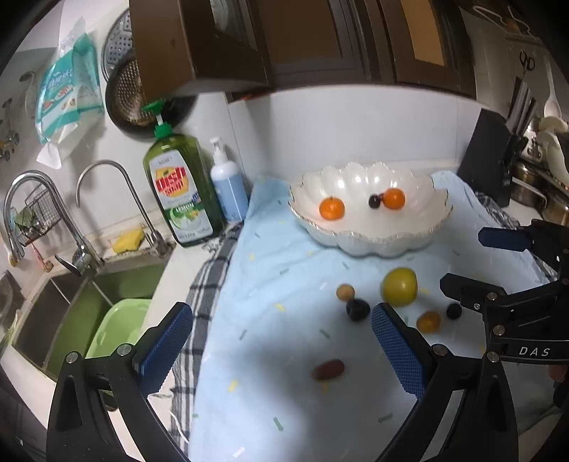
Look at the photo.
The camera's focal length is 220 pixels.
Operator: If the robot clears objects from right to left in the image, which does it pick first, the brown fruit @ x=429, y=321 or the blue pump bottle @ x=228, y=191?
Robot: the brown fruit
Operator: Hit the big green-yellow fruit @ x=399, y=286 from its left side, as seen in the image: would it move toward the picture's middle?
Robot: no
Operator: If the blue pump bottle @ x=228, y=191 were exchanged with the brown fruit @ x=429, y=321, would the blue pump bottle @ x=228, y=191 have to travel leftward in the camera's view?
Robot: no
Operator: Starting at the green dish soap bottle @ x=180, y=188 in the picture, which direction, right or left, leads horizontally to the dark plum?
Robot: right
Operator: Suppose a sound pulse were emitted from the camera. Which would it hit later, the dark plum or the blue pump bottle @ x=228, y=191?
Robot: the blue pump bottle
Operator: If the gripper always grabs whichever remaining object is closest to the camera, would it grab the blue pump bottle @ x=228, y=191 earlier than the brown fruit @ x=429, y=321?
Robot: no
